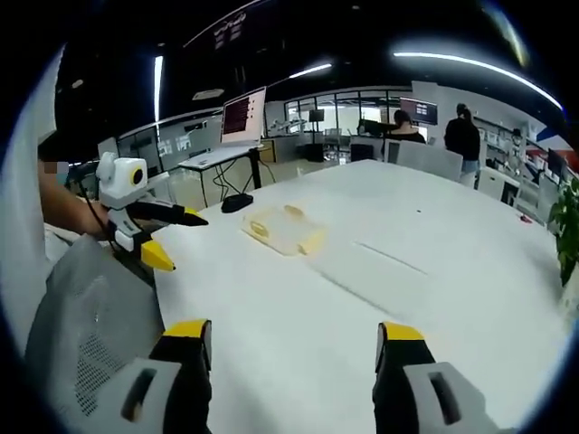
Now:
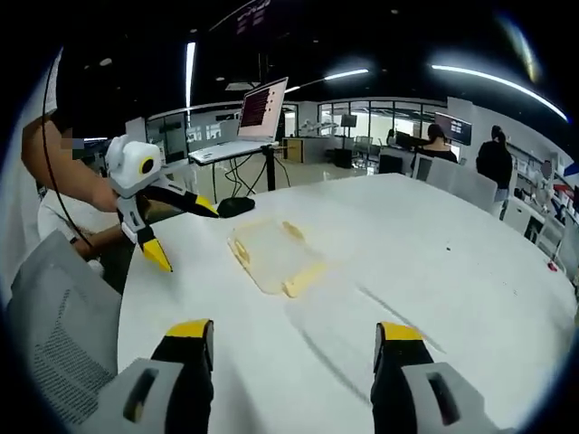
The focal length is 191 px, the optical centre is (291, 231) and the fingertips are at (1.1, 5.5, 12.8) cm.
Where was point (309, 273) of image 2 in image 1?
[316, 238]
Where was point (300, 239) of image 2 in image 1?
[302, 216]
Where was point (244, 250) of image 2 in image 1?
[263, 227]
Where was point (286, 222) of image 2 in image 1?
[287, 206]
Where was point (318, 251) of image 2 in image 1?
[319, 223]
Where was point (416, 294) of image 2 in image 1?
[402, 243]
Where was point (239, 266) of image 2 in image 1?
[257, 242]
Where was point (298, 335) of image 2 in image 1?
[320, 276]
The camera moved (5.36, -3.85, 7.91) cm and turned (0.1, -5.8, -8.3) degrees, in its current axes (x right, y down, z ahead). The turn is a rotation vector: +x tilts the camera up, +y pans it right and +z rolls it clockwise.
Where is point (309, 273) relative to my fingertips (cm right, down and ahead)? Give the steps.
Match in image 1: (316, 238)
Lens distortion: small
With the camera's turn undone = (316, 238) rotated by (-0.1, 5.8, 8.3) degrees = (335, 243)
Parallax in y = 243 − 273 = -30 px
Pixels from centre = 243 − 231 = 12 px
Depth = (focal length × move down − pixels from centre × move ahead) ÷ parallax = (191 × (-3.85) − 12 × 7.91) ÷ (-30) = (-735.35 − 94.92) ÷ (-30) = -830.27 ÷ (-30) = 27.7 cm
Right of the camera = (x − centre x) × depth ÷ focal length = (309 − 291) × 27.7 ÷ 191 = 2.6 cm
Down from the camera = (y − centre y) × depth ÷ focal length = (273 − 231) × 27.7 ÷ 191 = 6.1 cm
From the fingertips = (right, down, depth) − fingertips = (2.6, 6.1, 27.7) − (1.1, 5.5, 12.8) = (1.5, 0.6, 14.9) cm
Would the fingertips close on that exact spot? no
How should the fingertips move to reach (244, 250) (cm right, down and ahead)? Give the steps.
Match in image 1: (263, 227)
Lens distortion: small
With the camera's turn undone = (263, 227) rotated by (-0.1, 5.8, 8.3) degrees = (283, 225)
Parallax in x = 283 − 244 = 39 px
Pixels from centre = 283 − 291 = -8 px
Depth = (focal length × move right − pixels from centre × move ahead) ÷ parallax = (191 × 5.36 − (-8) × 7.91) ÷ 39 = (1023.76 − (-63.28)) ÷ 39 = 1087.04 ÷ 39 = 27.9 cm
Right of the camera ≈ -7.1 cm
Down from the camera ≈ 2.7 cm
From the fingertips = (right, down, depth) − fingertips = (-7.1, 2.7, 27.9) − (1.1, 5.5, 12.8) = (-8.2, -2.8, 15.1) cm
Would the fingertips close on that exact spot? no
